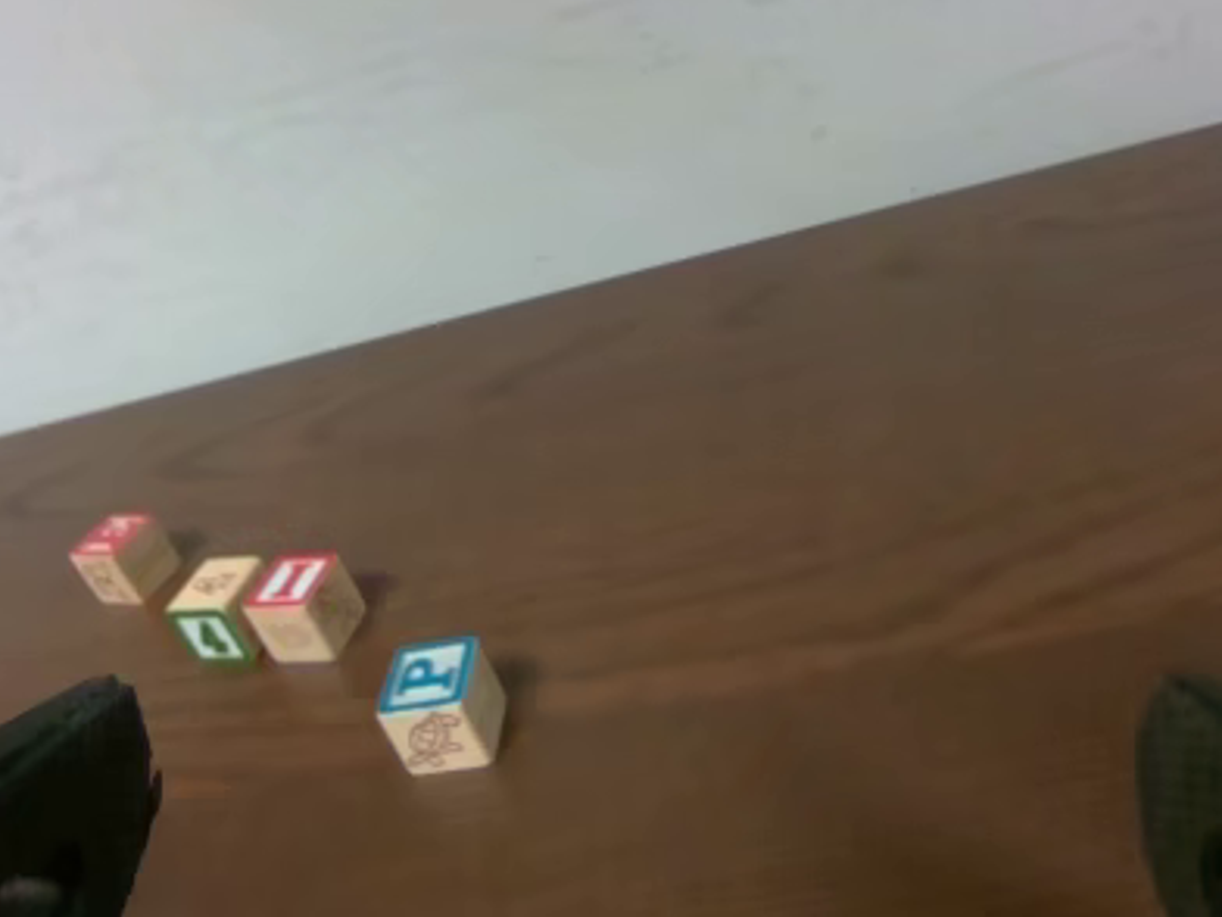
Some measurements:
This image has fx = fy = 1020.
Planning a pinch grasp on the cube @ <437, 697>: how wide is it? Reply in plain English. The span of the cube @ <437, 697> from edge to edge is 0.042 meters.
